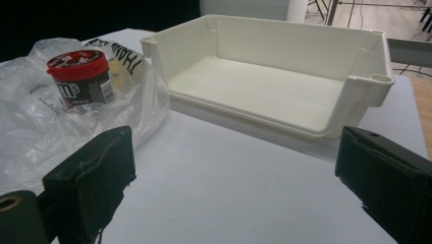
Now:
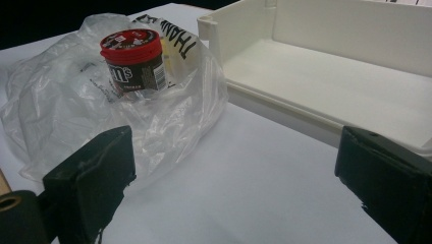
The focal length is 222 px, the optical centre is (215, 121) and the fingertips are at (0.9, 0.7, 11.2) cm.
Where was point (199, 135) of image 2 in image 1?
[139, 138]
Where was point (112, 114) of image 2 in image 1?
[58, 125]
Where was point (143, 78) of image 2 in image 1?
[90, 92]
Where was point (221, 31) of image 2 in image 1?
[163, 49]
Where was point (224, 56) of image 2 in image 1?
[169, 71]
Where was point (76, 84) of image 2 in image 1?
[25, 104]
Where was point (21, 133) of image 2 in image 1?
out of view
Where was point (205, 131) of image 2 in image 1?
[148, 135]
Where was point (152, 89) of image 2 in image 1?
[100, 103]
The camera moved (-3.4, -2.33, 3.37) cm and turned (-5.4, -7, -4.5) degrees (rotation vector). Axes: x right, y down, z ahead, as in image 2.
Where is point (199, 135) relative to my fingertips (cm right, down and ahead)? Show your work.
Same point in image 1: (139, 138)
Lens distortion: small
With the camera's turn undone = (139, 138) rotated by (5.4, 7, 4.5) degrees = (168, 112)
Disparity in x = 168 - 199 = -31 px
Pixels from centre = 168 - 215 = -47 px
Depth = (focal length * move right - pixels from centre * move ahead) / disparity = (222 * (-3.4) - (-47) * 3.37) / (-31) = (-754.8 - (-158.39)) / (-31) = -596.41 / (-31) = 19.2 cm
Right of the camera = (x - centre x) * depth / focal length = (199 - 215) * 19.2 / 222 = -1.4 cm
Down from the camera = (y - centre y) * depth / focal length = (135 - 121) * 19.2 / 222 = 1.2 cm
Offset = (right, down, depth) - fingertips = (-1.4, 1.2, 19.2) - (0.9, 0.7, 11.2) = (-2.3, 0.5, 8.0) cm
Between the fingers? no
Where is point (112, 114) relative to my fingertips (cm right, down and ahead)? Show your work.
Same point in image 1: (58, 125)
Lens distortion: small
With the camera's turn undone = (58, 125) rotated by (5.4, 7, 4.5) degrees = (96, 94)
Disparity in y = 94 - 114 = -20 px
Pixels from centre = 94 - 121 = -27 px
Depth = (focal length * move down - pixels from centre * move ahead) / disparity = (222 * (-2.33) - (-27) * 3.37) / (-20) = (-517.26 - (-90.99)) / (-20) = -426.27 / (-20) = 21.3 cm
Right of the camera = (x - centre x) * depth / focal length = (112 - 215) * 21.3 / 222 = -9.9 cm
Down from the camera = (y - centre y) * depth / focal length = (114 - 121) * 21.3 / 222 = -0.7 cm
Offset = (right, down, depth) - fingertips = (-9.9, -0.7, 21.3) - (0.9, 0.7, 11.2) = (-10.8, -1.4, 10.1) cm
Between the fingers? no
